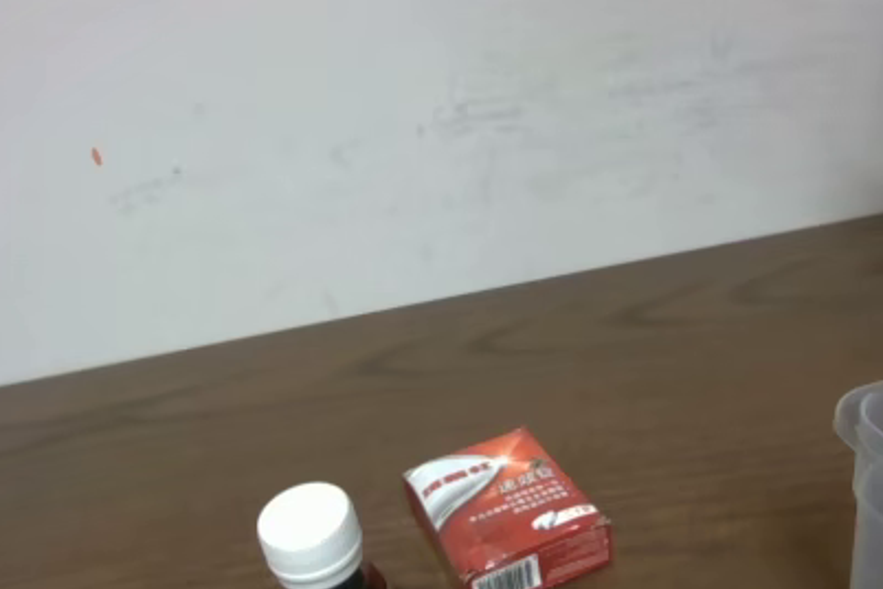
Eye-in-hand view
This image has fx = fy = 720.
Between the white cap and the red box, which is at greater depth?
the red box

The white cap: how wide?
2.9 cm

